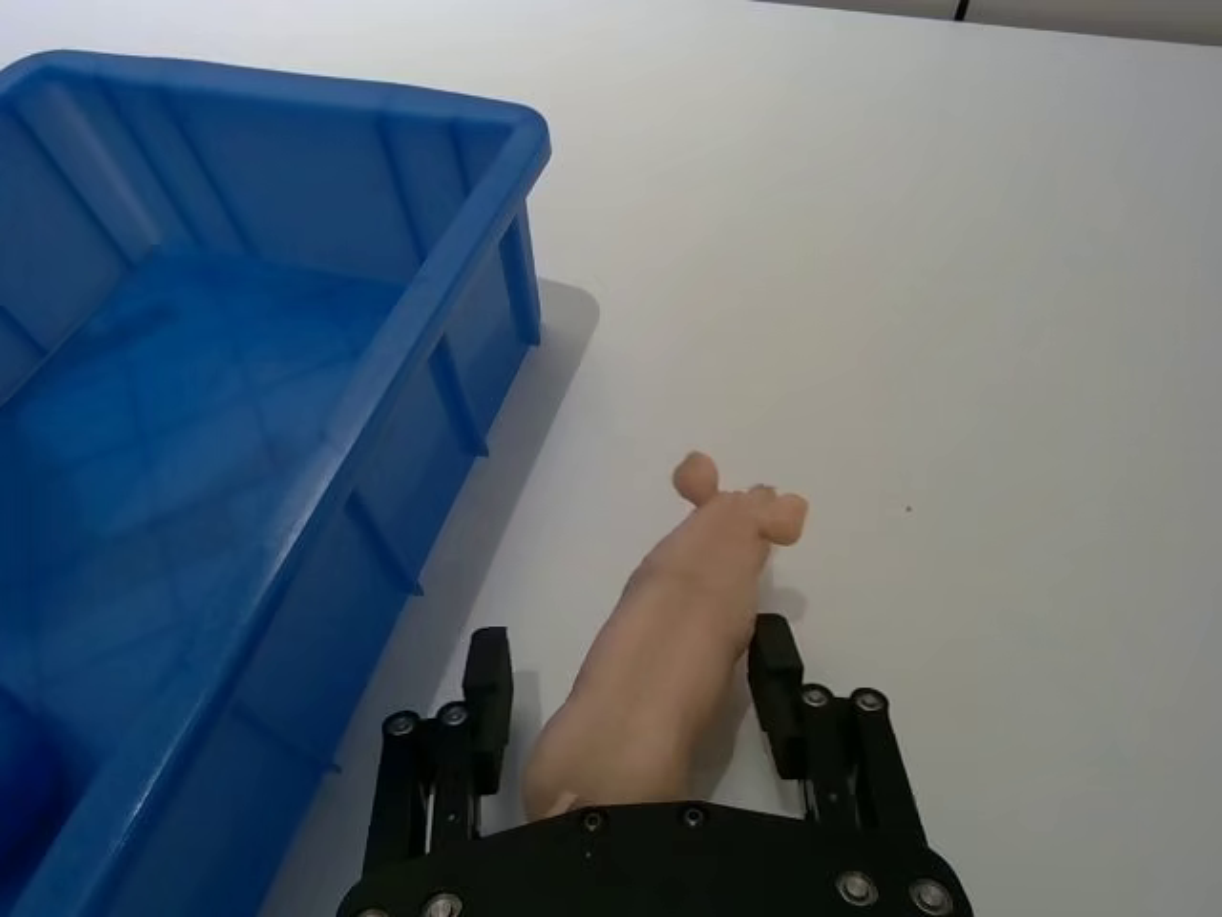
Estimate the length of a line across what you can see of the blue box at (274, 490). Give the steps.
True size ≈ 22.0 cm
Opposite edges: (274, 73), (274, 874)
Size in the image = 874 − 73 = 801 px
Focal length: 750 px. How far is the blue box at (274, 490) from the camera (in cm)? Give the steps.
Depth = focal length × true size ÷ size in the image = 750 × 22.0 ÷ 801 = 20.6 cm
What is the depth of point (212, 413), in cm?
24.3
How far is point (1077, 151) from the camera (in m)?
0.312
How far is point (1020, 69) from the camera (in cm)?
34.6
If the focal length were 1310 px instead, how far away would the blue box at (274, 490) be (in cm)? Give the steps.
Depth = focal length × true size ÷ size in the image = 1310 × 22.0 ÷ 801 = 36.0 cm
